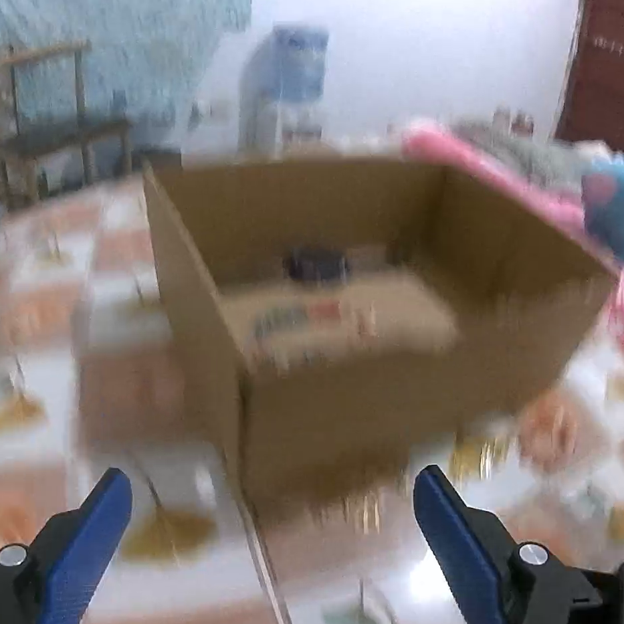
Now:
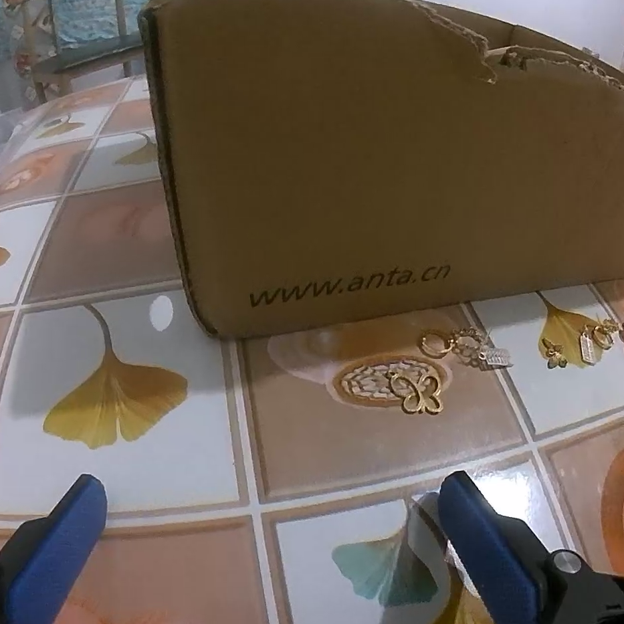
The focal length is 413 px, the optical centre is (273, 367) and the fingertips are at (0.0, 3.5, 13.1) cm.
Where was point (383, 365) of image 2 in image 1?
[345, 501]
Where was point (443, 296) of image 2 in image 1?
[385, 449]
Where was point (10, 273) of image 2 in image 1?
[53, 428]
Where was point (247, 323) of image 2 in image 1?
[267, 492]
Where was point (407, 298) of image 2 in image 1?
[363, 457]
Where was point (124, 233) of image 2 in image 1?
[142, 403]
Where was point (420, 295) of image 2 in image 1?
[371, 454]
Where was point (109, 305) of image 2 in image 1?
[148, 466]
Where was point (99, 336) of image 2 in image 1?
[147, 491]
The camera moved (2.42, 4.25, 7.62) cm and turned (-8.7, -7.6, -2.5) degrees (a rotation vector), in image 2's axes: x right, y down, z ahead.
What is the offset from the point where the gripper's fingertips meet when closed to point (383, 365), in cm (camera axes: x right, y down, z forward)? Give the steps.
In image 1: (345, 501)
Lens distortion: too large to triangulate
Estimated depth ≈ 14.1 cm
Right of the camera = (x − centre x) × depth ÷ focal length = (383 − 273) × 14.1 ÷ 413 = 3.8 cm
Down from the camera = (y − centre y) × depth ÷ focal length = (365 − 367) × 14.1 ÷ 413 = -0.1 cm
Offset = (right, down, depth) − fingertips = (3.8, -0.1, 14.1) − (0.0, 3.5, 13.1) = (3.8, -3.6, 1.0) cm
Between the fingers? no
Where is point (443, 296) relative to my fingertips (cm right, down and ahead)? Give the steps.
In image 1: (385, 449)
Lens distortion: too large to triangulate
Estimated depth ≈ 15.2 cm
Right of the camera ≈ 6.7 cm
Down from the camera ≈ -2.8 cm
Offset = (right, down, depth) − fingertips = (6.7, -2.8, 15.2) − (0.0, 3.5, 13.1) = (6.7, -6.3, 2.1) cm
Between the fingers? no
